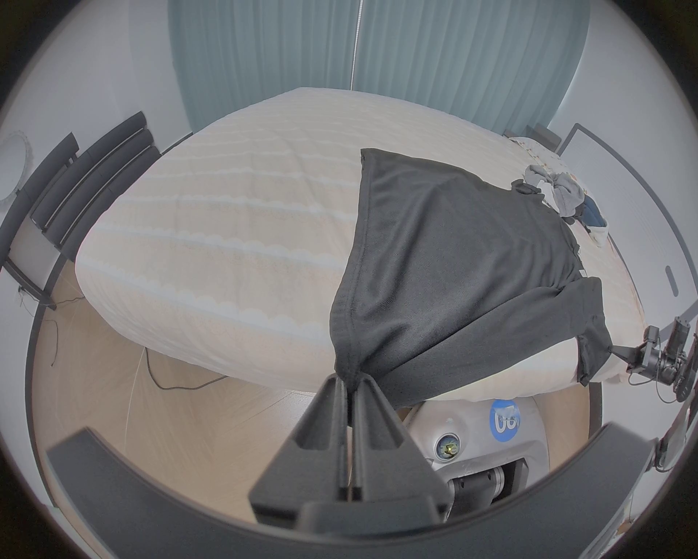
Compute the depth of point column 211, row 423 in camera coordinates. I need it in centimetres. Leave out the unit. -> 39.8
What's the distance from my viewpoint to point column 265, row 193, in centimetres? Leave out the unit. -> 24.8
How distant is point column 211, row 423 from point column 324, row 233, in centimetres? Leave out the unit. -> 64.1
